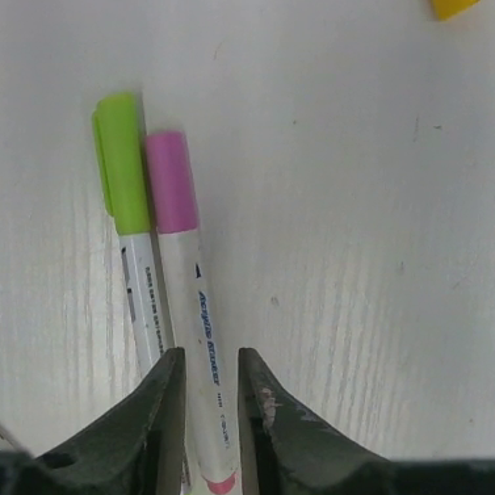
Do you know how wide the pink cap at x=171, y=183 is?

1.3 centimetres

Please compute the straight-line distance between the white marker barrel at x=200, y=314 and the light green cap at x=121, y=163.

5.4 centimetres

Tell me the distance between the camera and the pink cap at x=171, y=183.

15.8 centimetres

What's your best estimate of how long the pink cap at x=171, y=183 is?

3.1 centimetres

